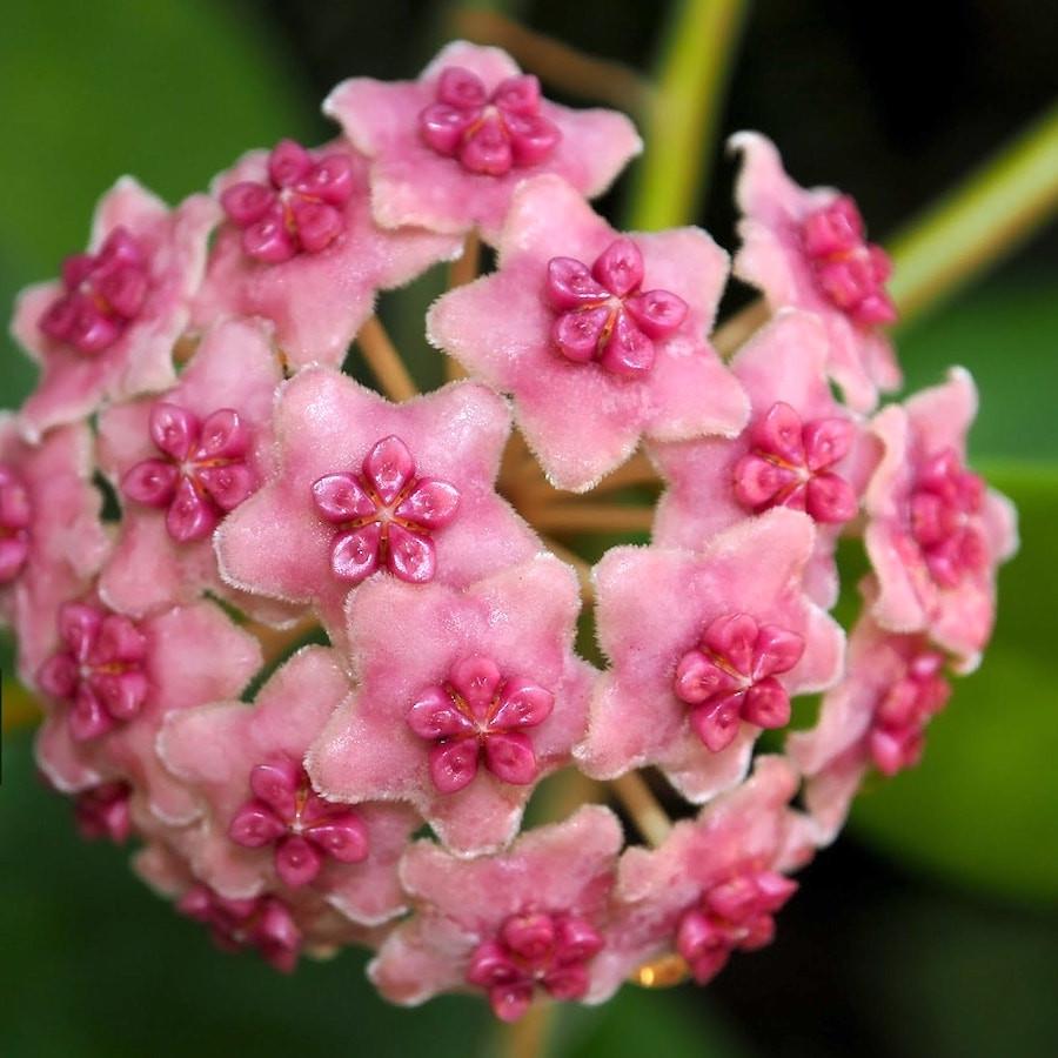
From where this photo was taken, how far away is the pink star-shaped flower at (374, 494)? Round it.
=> 12 cm
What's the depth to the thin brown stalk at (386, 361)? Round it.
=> 13 cm
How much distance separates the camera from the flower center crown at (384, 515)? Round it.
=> 12 cm
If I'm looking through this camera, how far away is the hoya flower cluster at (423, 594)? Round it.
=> 12 cm
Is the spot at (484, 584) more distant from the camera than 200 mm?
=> nope
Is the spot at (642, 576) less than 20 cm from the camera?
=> yep
